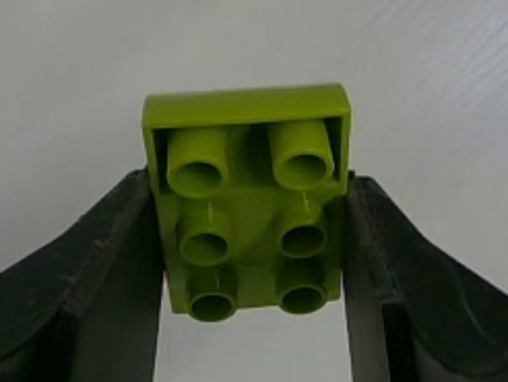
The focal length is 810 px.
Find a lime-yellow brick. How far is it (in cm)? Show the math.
Position in the image: (248, 197)
Endpoints: (157, 210), (346, 197)
Size in the image = sqrt((346 - 157)^2 + (210 - 197)^2) = 189 px
Physical size: about 3.1 cm
Depth = focal length * physical size / size in the image = 810 * 3.1 / 189 = 13.3 cm
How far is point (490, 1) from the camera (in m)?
0.305
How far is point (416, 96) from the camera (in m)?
0.306
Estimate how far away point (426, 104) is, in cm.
30.7
